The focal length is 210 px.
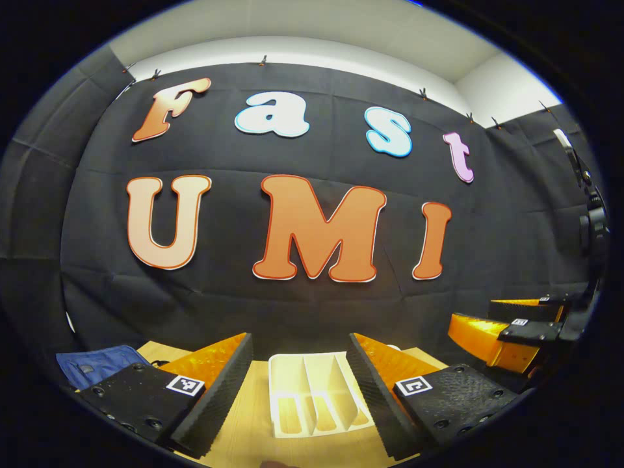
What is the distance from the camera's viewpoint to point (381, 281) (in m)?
0.598

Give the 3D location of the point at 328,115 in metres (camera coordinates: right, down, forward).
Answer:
(0.061, -0.436, 0.572)

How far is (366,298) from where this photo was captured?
602mm

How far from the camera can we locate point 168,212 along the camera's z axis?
496 mm

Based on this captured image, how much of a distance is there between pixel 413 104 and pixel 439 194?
1.549ft

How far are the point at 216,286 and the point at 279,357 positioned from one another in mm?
285

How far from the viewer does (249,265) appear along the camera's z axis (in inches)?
21.20

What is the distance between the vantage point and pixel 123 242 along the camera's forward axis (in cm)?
46.9

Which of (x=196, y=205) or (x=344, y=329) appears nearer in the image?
(x=196, y=205)

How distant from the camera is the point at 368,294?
60.0 cm

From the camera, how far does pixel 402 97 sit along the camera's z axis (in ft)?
2.099

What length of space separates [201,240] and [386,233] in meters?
0.528

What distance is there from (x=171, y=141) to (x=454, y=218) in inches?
40.36

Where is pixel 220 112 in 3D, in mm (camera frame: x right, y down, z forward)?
(-283, -448, 510)

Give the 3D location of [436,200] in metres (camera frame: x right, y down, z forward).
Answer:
(0.464, -0.142, 0.666)

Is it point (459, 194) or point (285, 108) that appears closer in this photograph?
point (285, 108)

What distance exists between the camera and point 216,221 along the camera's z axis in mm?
514

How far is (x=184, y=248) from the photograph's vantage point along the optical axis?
505mm

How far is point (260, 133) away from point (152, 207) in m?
0.411

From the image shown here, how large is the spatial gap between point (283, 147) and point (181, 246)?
1.420 feet
